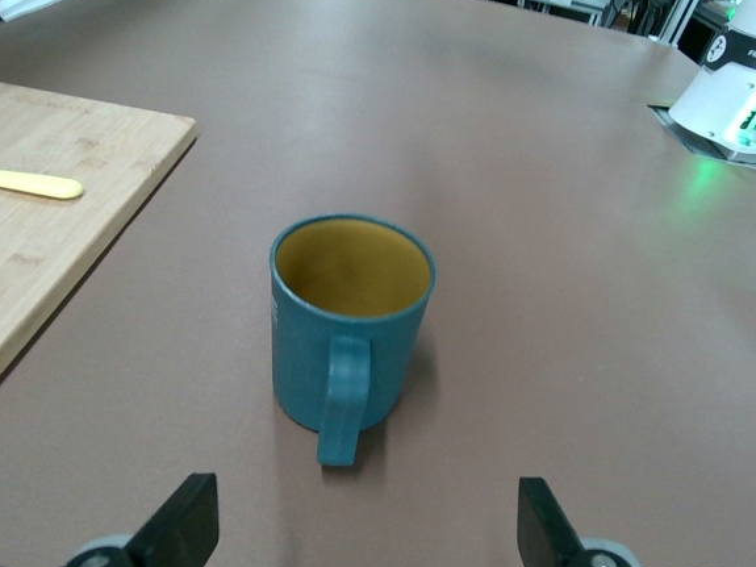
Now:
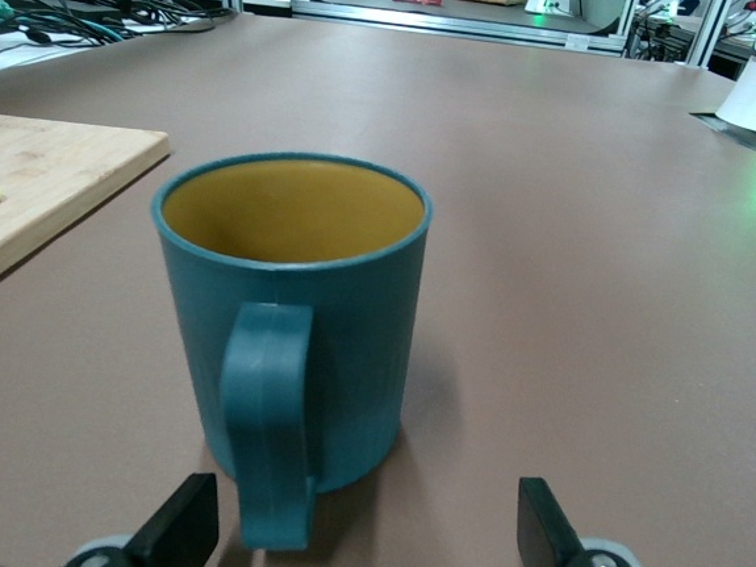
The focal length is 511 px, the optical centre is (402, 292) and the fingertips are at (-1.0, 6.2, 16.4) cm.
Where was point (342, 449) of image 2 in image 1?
[370, 408]
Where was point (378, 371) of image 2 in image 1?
[397, 364]
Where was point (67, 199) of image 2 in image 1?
[133, 192]
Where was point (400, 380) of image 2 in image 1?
[405, 368]
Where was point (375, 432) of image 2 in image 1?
[389, 396]
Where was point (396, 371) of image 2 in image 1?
[404, 364]
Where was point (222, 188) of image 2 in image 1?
[306, 241]
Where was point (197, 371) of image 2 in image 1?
[287, 365]
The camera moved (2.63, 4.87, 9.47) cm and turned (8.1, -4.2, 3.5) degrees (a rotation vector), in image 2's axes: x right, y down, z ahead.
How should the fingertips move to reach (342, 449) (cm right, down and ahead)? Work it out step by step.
In image 1: (370, 408)
Lens distortion: small
Without the rotation = (370, 408) rotated by (-8.1, 4.2, -3.5) degrees = (417, 487)
Shift in x = 417 − 342 = 75 px
Pixels from centre = 417 − 402 = 15 px
Depth = (focal length × move right − pixels from centre × move ahead) ÷ shift = (511 × 2.63 − 15 × 9.47) ÷ 75 = (1343.93 − 142.05) ÷ 75 = 1201.88 ÷ 75 = 16.0 cm
Right of the camera = (x − centre x) × depth ÷ focal length = (342 − 402) × 16.0 ÷ 511 = -1.9 cm
Down from the camera = (y − centre y) × depth ÷ focal length = (449 − 292) × 16.0 ÷ 511 = 4.9 cm
Offset = (right, down, depth) − fingertips = (-1.9, 4.9, 16.0) − (-1.0, 6.2, 16.4) = (-0.9, -1.3, -0.4) cm
If I closed now, would that point be between the fingertips? maybe
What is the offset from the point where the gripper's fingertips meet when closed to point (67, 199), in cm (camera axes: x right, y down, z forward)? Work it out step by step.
In image 1: (133, 192)
Lens distortion: small
Without the rotation = (133, 192) rotated by (-8.1, 4.2, -3.5) degrees = (180, 282)
Shift in x = 180 − 67 = 113 px
Pixels from centre = 180 − 402 = -222 px
Depth = (focal length × move right − pixels from centre × move ahead) ÷ shift = (511 × 2.63 − (-222) × 9.47) ÷ 113 = (1343.93 − (-2102.34)) ÷ 113 = 3446.27 ÷ 113 = 30.5 cm
Right of the camera ≈ -20.3 cm
Down from the camera ≈ -5.6 cm
Offset = (right, down, depth) − fingertips = (-20.3, -5.6, 30.5) − (-1.0, 6.2, 16.4) = (-19.3, -11.8, 14.1) cm
If I closed now, would that point be between the fingertips? no
